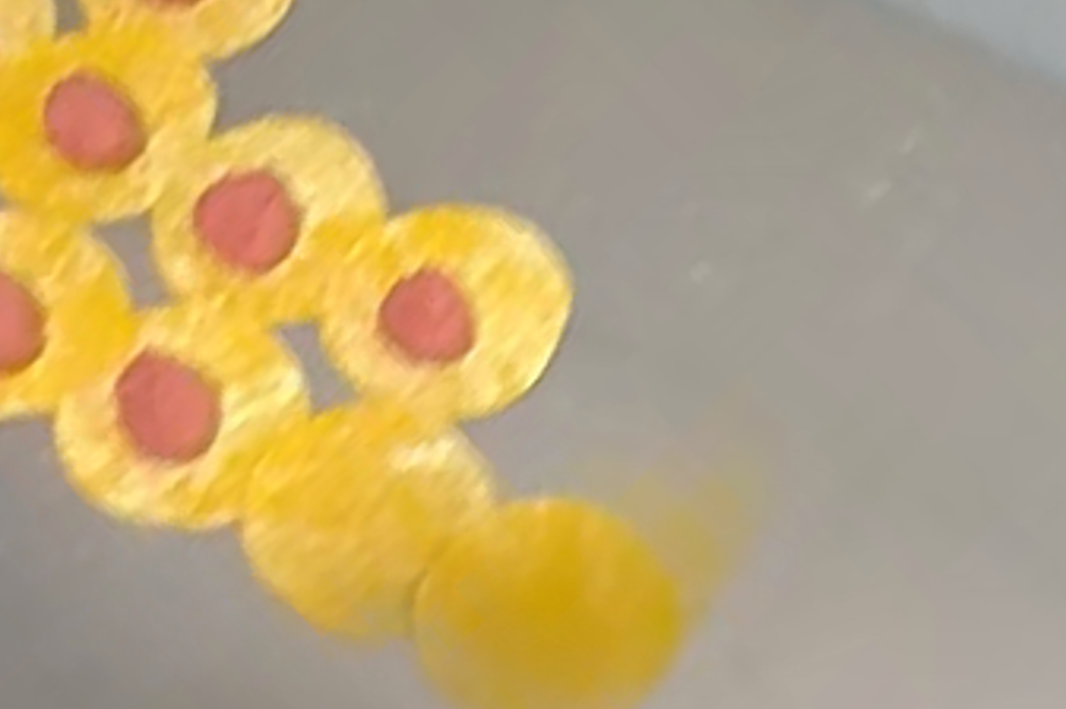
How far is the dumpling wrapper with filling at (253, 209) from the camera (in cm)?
63.6
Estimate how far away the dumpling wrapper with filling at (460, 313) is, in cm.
62.4
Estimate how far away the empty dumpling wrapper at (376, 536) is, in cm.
60.1
